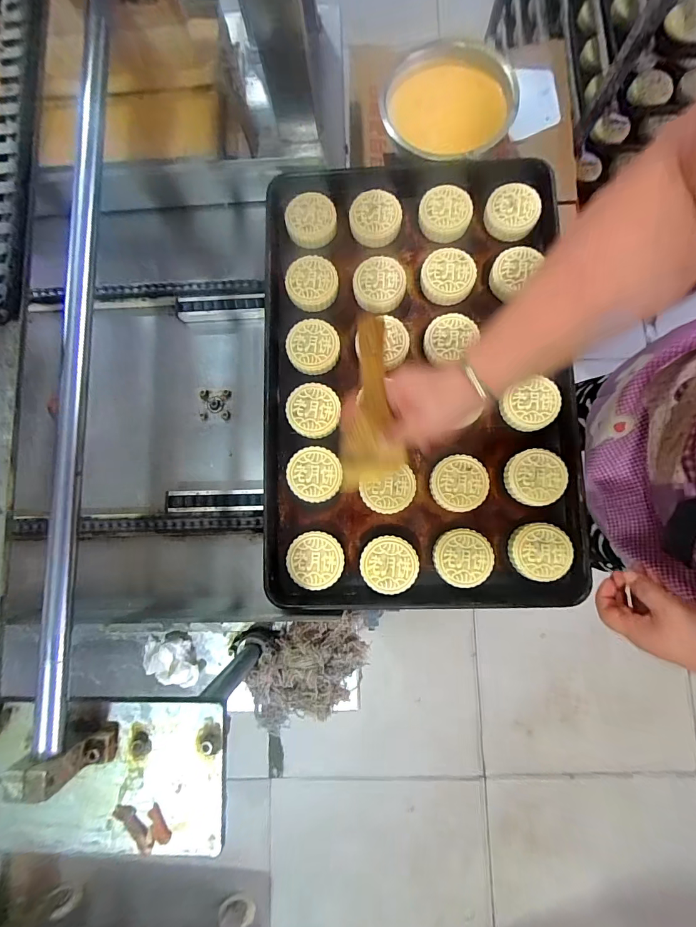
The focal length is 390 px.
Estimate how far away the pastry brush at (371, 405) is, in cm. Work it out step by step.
Opposite edges: (368, 314), (374, 482)
True size across the line of sight ≈ 17.8 cm
Size in the image = √((374 − 368)² + (482 − 314)²) = 168 px
Depth = focal length × true size / size in the image = 390 × 17.8 / 168 = 41.3 cm
